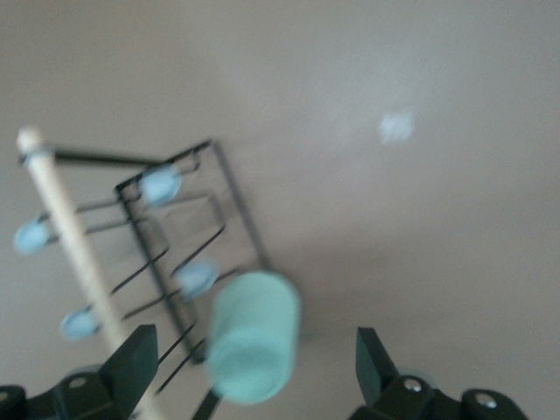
- point 171,372 range from camera: 41.3 centimetres
- point 24,368 observed depth: 44.9 centimetres
- viewer distance to point 145,278: 40.5 centimetres
- point 142,226 depth from viewpoint: 39.9 centimetres
- distance from camera to point 441,210: 34.2 centimetres
- lens-to-point 87,115 distance: 39.6 centimetres
